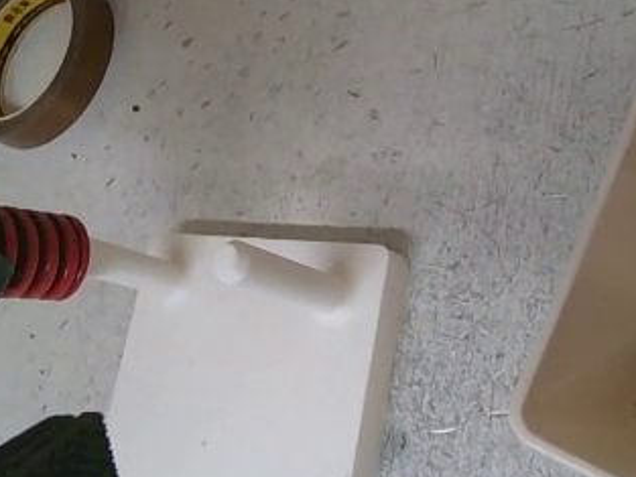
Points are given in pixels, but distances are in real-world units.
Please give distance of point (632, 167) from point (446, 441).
11.8 centimetres

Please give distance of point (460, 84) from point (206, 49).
14.0 centimetres

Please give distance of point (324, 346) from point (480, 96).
10.8 centimetres

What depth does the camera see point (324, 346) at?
28.4 centimetres

